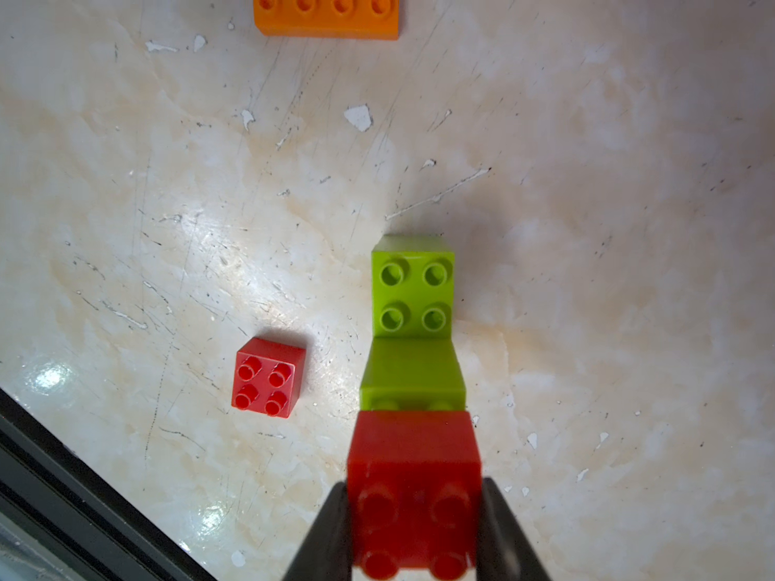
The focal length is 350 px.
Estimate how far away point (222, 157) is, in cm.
17.7
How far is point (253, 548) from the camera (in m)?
0.239
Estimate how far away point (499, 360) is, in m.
0.204
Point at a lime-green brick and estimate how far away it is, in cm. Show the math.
Position in the image: (409, 261)
Edges: (372, 286), (453, 287)
Size in the image = sqrt((453 - 372)^2 + (287 - 286)^2) = 81 px
Physical size: about 3.1 cm
Depth = focal length * physical size / size in the image = 350 * 3.1 / 81 = 13.4 cm
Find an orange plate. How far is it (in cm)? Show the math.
Position in the image: (375, 22)
Edges: (254, 19), (398, 19)
Size in the image = 398 - 254 = 144 px
Physical size: about 6.4 cm
Depth = focal length * physical size / size in the image = 350 * 6.4 / 144 = 15.6 cm
